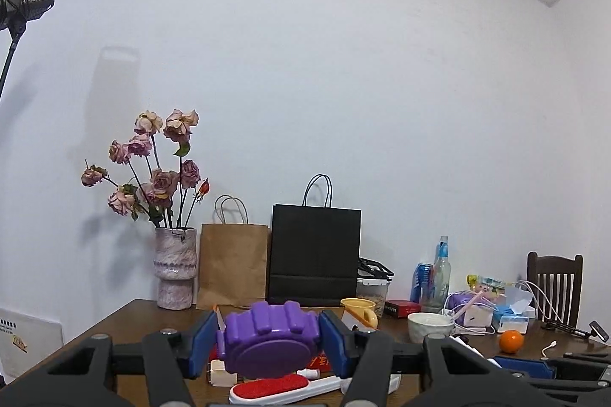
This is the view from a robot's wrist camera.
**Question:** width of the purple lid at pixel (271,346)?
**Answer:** 4 cm

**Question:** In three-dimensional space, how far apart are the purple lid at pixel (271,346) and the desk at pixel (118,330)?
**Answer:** 67 cm

